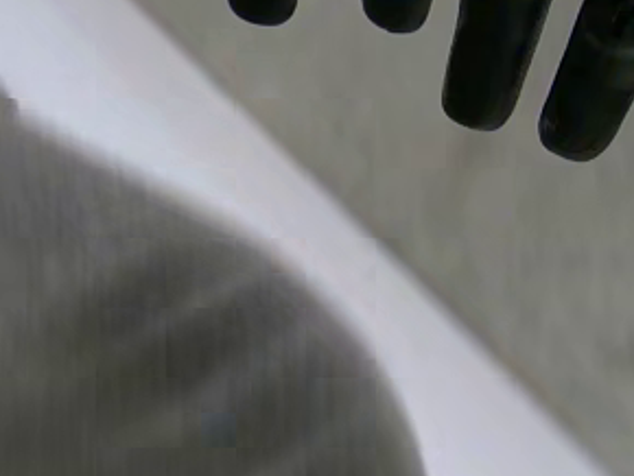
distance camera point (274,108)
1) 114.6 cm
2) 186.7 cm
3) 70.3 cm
3) 70.3 cm

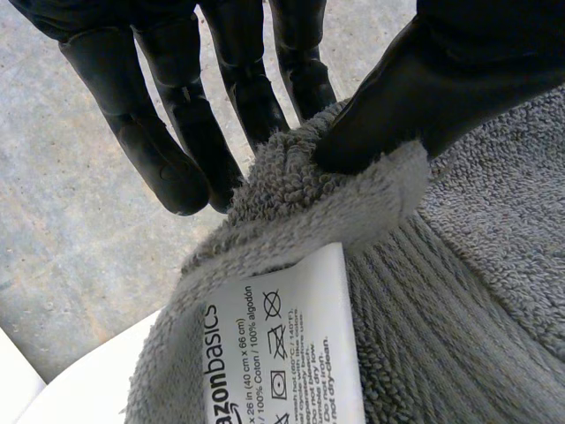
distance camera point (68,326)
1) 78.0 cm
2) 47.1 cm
2) 47.1 cm

